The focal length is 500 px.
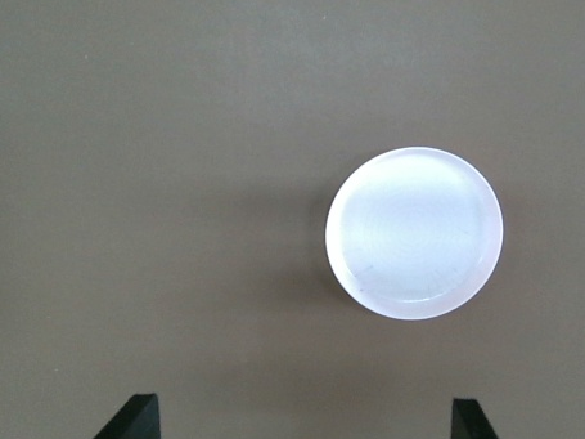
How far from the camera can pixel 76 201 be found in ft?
1.807

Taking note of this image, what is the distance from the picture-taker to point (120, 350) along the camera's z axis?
58.1 centimetres

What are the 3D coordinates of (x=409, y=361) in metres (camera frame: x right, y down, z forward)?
(0.133, 0.161, 0.554)

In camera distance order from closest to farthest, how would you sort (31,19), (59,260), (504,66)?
(504,66) < (31,19) < (59,260)

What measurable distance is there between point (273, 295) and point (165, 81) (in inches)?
9.80

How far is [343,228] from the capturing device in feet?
1.711

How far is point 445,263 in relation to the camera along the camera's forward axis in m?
0.522

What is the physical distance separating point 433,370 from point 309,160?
0.906 feet

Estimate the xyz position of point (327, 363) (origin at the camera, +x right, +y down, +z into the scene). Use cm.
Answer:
(4.0, 16.4, 56.3)

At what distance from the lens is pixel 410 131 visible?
50.5 centimetres

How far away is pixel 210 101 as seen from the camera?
0.518 m

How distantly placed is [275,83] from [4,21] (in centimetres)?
27.3

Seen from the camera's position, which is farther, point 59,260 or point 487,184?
point 59,260

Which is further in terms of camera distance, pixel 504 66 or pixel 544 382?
pixel 544 382

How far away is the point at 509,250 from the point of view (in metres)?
0.519

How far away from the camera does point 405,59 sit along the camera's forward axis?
1.614ft

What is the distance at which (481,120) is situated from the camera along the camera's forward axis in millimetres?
496

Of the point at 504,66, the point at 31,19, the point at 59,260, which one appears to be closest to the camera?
the point at 504,66

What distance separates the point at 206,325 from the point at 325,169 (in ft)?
0.720

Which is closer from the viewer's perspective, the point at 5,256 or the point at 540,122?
the point at 540,122

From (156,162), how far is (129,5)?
0.506 feet

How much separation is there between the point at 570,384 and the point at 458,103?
348mm

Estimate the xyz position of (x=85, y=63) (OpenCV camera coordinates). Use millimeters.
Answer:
(-206, -156, 522)
